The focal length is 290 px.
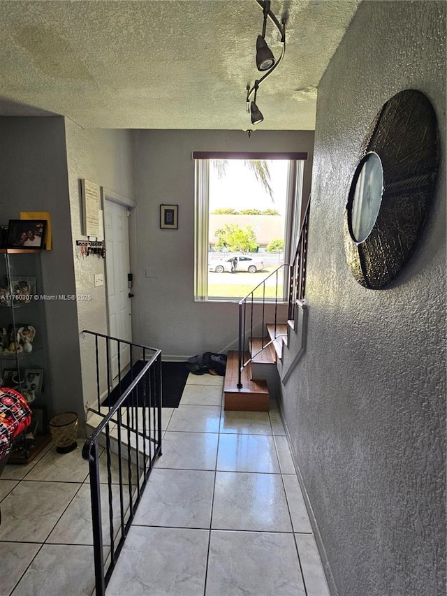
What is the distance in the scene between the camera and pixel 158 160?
3.72m

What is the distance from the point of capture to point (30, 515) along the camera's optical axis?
176 centimetres

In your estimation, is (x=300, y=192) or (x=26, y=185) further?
(x=300, y=192)

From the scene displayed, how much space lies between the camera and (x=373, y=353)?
96 cm

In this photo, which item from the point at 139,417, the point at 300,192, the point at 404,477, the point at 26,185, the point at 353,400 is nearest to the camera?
the point at 404,477

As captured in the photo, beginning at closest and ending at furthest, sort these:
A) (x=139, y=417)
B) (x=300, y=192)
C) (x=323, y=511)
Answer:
(x=323, y=511), (x=139, y=417), (x=300, y=192)

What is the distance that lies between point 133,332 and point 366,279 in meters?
3.53

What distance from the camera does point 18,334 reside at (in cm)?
225

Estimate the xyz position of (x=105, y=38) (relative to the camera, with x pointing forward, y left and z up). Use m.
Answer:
(1.33, 0.54, 1.19)

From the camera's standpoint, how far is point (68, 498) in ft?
6.16

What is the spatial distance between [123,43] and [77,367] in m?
2.19

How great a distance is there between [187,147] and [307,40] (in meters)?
2.59

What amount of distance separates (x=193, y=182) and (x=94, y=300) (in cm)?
203

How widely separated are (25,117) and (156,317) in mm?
2512

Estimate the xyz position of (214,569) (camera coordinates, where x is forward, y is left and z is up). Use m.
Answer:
(1.43, 0.05, -1.33)

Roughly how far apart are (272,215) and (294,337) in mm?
2188

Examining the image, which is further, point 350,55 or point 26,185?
point 26,185

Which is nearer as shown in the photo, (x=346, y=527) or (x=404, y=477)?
(x=404, y=477)

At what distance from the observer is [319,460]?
153cm

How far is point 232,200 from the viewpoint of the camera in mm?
3836

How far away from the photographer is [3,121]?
2162mm

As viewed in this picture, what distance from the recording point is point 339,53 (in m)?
1.35

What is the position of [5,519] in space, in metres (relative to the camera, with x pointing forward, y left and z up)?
(1.73, 1.30, -1.32)
